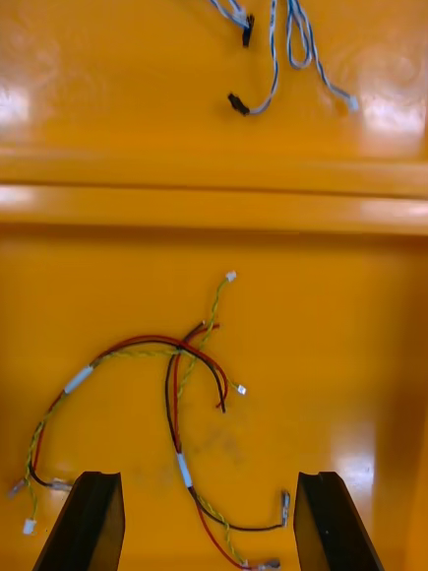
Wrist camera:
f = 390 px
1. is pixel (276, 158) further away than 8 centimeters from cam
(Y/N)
Y
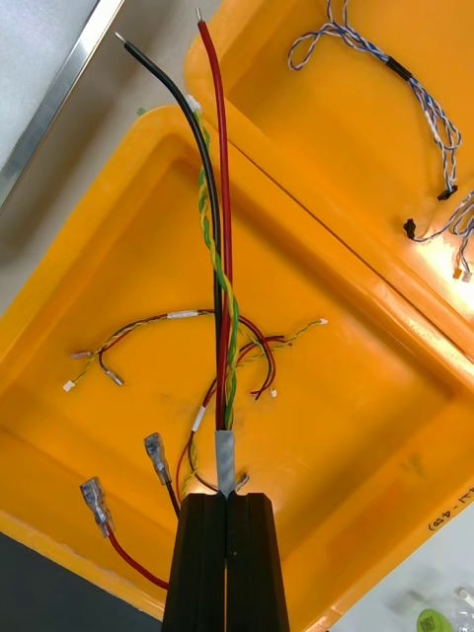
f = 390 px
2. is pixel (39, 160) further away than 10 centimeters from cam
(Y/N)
Y
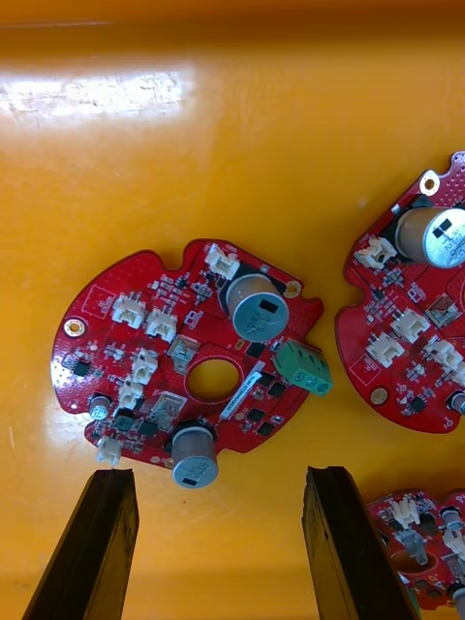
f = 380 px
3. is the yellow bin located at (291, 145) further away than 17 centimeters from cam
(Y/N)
N
